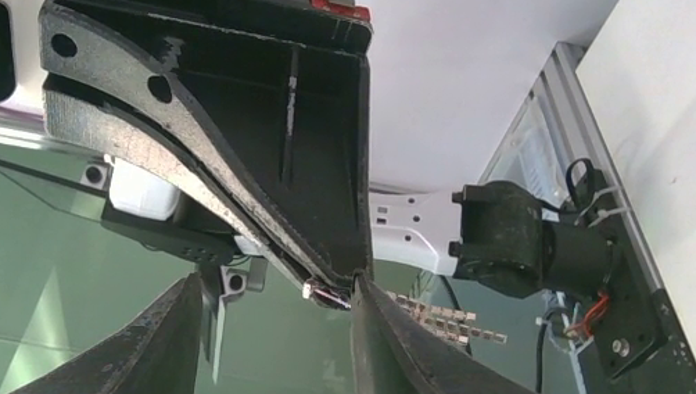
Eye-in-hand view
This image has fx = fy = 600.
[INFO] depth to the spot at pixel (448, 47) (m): 0.759
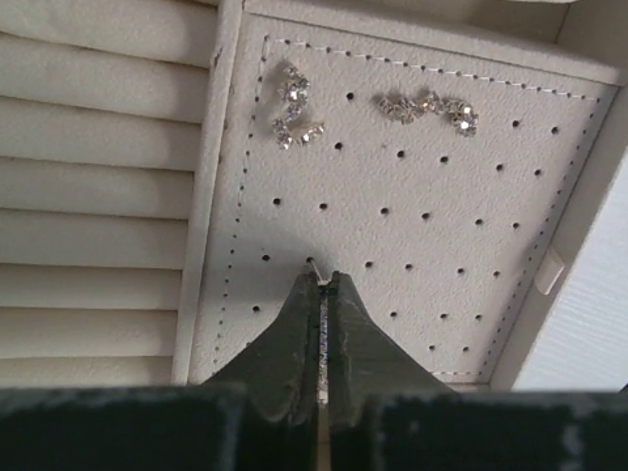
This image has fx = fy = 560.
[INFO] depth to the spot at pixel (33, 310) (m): 0.145
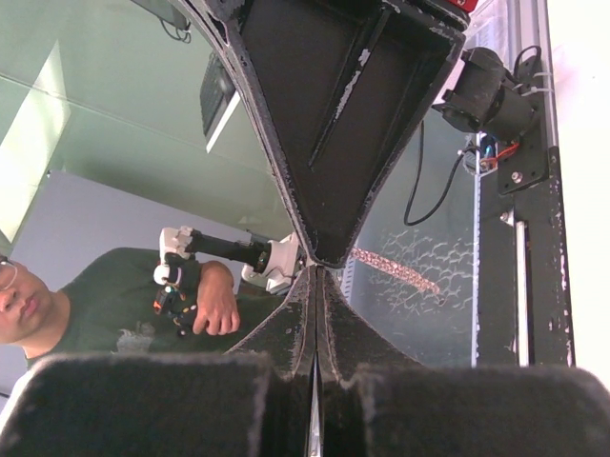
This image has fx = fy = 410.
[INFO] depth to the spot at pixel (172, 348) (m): 0.915
